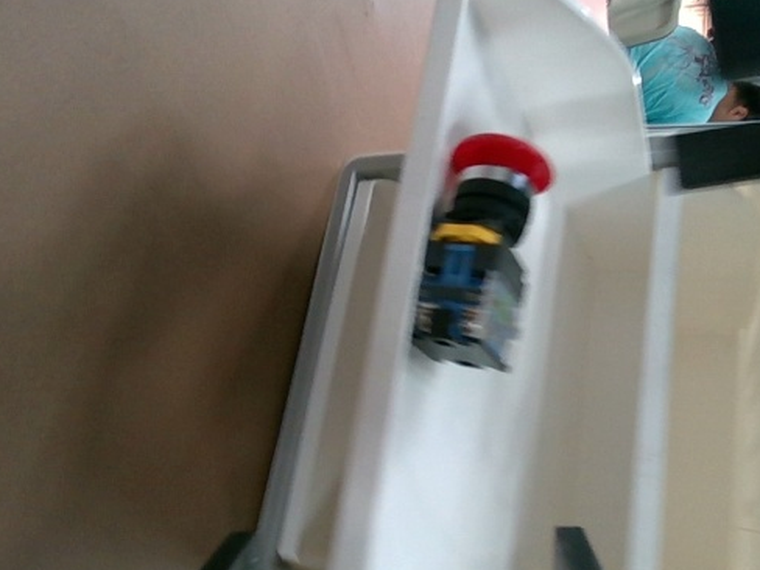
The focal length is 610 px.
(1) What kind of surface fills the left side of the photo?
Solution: It is a plain brown surface, like a tabletop.
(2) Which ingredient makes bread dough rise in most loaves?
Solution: yeast
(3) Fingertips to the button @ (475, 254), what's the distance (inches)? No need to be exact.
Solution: 4 inches
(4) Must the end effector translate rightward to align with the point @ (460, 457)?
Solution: yes
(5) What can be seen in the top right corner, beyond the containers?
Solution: a person in a turquoise shirt
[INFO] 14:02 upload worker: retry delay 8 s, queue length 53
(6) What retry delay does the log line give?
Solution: The log line gives a retry delay of 8 s.
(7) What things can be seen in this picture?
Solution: a red push button switch, white bins, a brown surface, a person, gripper tips
